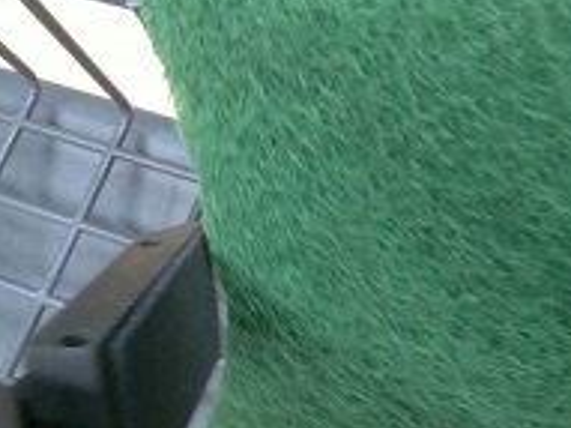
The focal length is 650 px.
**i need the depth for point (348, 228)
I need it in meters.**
0.072

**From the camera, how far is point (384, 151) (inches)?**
3.0

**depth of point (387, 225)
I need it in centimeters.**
7.0

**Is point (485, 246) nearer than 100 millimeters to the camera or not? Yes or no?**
yes

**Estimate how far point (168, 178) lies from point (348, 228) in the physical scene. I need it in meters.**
0.112

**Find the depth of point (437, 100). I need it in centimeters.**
7.2

